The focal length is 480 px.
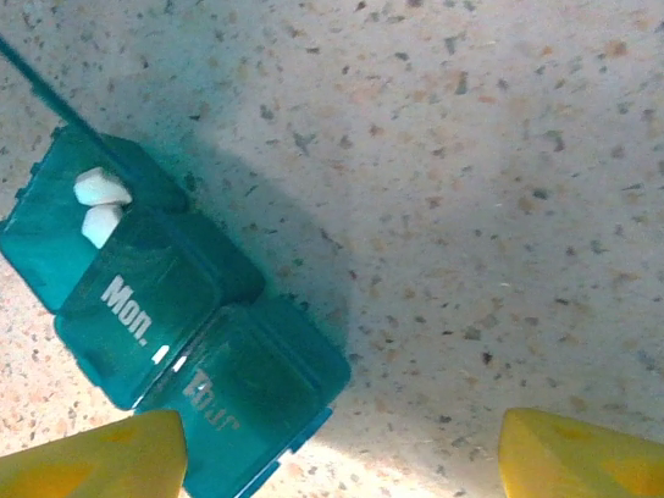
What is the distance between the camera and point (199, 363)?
0.316ft

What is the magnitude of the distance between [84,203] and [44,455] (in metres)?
0.068

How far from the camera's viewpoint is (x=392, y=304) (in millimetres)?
106

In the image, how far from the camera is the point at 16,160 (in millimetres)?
142

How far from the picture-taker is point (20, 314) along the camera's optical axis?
5.66 inches

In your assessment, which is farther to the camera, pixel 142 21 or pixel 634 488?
pixel 142 21

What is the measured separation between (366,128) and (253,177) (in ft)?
0.098

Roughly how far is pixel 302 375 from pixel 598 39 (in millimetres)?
85

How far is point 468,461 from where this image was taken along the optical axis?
10.1 centimetres

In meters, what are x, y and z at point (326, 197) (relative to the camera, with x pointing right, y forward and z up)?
(-0.001, 0.110, 0.012)

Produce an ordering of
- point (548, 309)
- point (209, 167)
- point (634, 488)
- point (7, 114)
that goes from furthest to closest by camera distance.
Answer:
point (7, 114) → point (209, 167) → point (548, 309) → point (634, 488)

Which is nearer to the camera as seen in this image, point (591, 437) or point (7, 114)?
point (591, 437)

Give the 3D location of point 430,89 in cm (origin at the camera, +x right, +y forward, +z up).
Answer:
(2.1, 10.1, 3.4)

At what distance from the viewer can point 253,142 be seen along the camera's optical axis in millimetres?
115

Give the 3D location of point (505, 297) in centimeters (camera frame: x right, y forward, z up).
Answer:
(3.6, 9.8, -1.0)

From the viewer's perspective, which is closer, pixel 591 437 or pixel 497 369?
pixel 591 437

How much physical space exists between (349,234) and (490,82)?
4.3 centimetres

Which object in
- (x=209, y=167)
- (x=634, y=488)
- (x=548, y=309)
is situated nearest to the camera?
(x=634, y=488)

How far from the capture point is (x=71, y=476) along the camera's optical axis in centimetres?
7.0

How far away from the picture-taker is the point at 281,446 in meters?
0.092

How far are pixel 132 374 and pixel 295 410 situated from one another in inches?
1.48

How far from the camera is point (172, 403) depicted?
9.8cm

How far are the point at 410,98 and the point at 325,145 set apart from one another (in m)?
0.022
